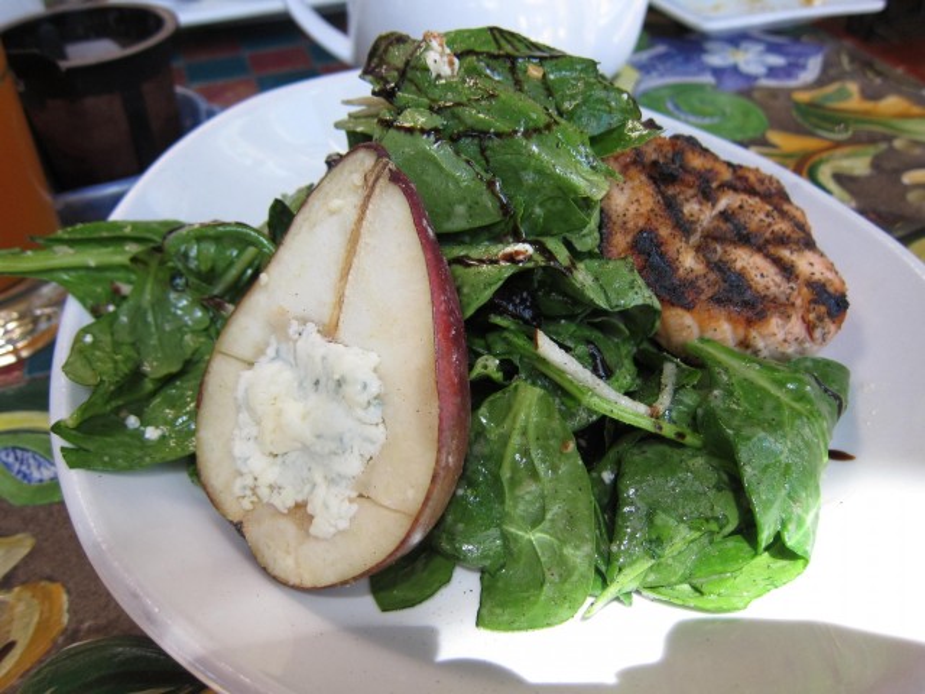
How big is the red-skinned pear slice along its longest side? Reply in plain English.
Tip to tip, the red-skinned pear slice measures about 3.7 inches.
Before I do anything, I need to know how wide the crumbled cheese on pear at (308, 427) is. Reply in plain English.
The width of the crumbled cheese on pear at (308, 427) is 1.2 inches.
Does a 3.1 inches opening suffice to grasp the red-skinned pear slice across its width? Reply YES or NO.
YES
